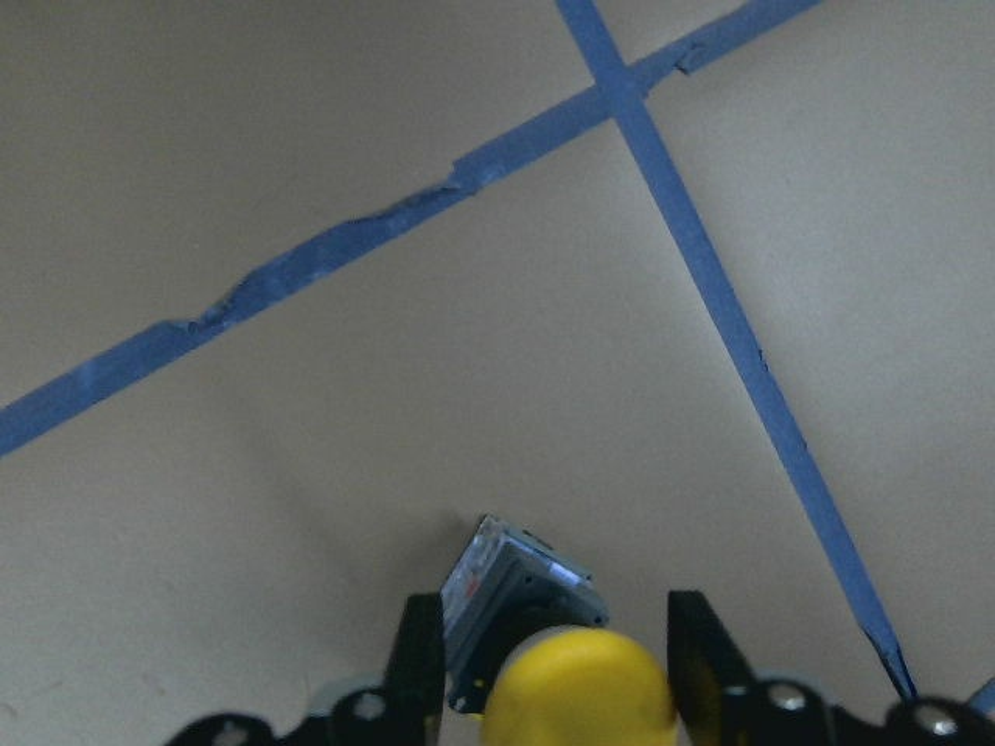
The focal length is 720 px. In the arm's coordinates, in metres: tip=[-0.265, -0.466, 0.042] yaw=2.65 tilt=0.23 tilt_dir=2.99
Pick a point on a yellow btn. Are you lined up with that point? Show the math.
Yellow btn: at (579, 693)
Spot straight below the gripper: (553, 633)
Gap right in the picture ≈ -0.003 m
Gap up in the picture ≈ -0.001 m
Picture right, in the arm's axes = (cos(yaw), sin(yaw)) = (cos(2.65), sin(2.65)) = (-0.882, 0.472)
Picture up, in the arm's axes = (-sin(yaw), cos(yaw)) = (-0.472, -0.882)
Move = gap right × picture right + gap up × picture up = -0.003 × (-0.882, 0.472) + (-0.001) × (-0.472, -0.882) = (0.003, -0.001) m
Target = tip + move = (-0.265, -0.466) + (0.003, -0.001) = (-0.262, -0.467) m
Length of the move = √(0.003² + (-0.001)²) = 0.003 m
Lined up (within 0.02 m)? 0.003 < 0.02, so yes
